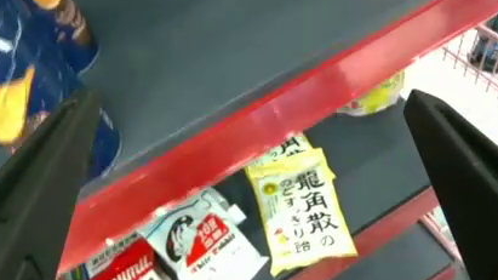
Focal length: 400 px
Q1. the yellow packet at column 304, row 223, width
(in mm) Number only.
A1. 122

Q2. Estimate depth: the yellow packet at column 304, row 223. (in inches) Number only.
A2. 24.8

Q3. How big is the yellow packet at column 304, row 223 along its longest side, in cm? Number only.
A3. 17.8

